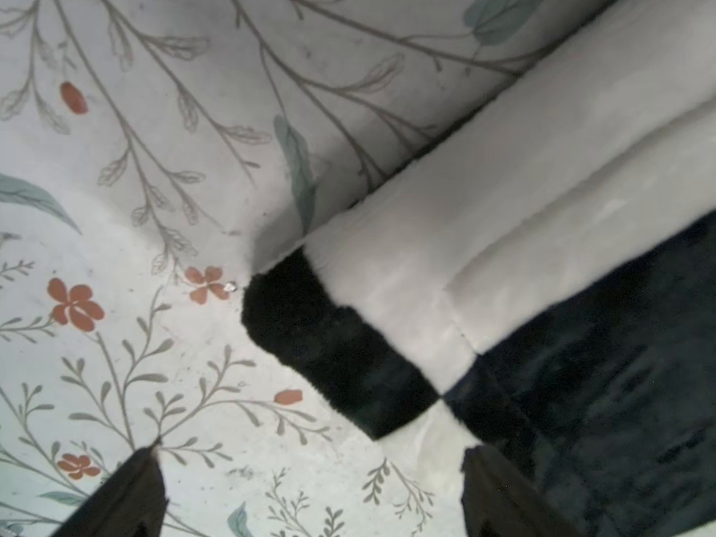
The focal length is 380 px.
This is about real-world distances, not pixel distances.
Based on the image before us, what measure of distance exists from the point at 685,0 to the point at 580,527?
0.638 feet

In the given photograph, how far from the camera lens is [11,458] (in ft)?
0.488

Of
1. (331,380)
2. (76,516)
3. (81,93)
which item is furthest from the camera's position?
(331,380)

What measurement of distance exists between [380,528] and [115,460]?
0.123 m

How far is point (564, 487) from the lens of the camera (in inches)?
7.10

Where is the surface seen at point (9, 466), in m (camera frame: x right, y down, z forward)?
(-0.150, 0.080, 0.150)

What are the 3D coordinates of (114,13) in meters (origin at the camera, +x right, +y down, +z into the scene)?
(-0.062, -0.061, 0.087)

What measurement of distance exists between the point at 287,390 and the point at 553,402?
0.102 meters

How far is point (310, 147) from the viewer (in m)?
0.110

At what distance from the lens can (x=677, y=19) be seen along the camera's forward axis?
3.80 inches

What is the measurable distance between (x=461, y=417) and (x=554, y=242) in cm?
6.9

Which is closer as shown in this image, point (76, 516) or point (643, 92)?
point (76, 516)

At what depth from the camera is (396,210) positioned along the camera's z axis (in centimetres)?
10.6

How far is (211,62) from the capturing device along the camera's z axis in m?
0.096

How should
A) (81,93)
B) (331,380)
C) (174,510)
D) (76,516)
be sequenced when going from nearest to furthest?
(76,516) → (81,93) → (331,380) → (174,510)

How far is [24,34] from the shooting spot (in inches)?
3.38

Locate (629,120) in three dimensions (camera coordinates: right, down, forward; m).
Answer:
(0.072, -0.038, 0.112)

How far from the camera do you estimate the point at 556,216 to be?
126mm

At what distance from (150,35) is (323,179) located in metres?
0.059

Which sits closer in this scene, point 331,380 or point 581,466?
point 331,380

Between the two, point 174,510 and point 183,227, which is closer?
point 183,227

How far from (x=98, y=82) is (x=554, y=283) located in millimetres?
149

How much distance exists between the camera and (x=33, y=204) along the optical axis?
10.5 cm
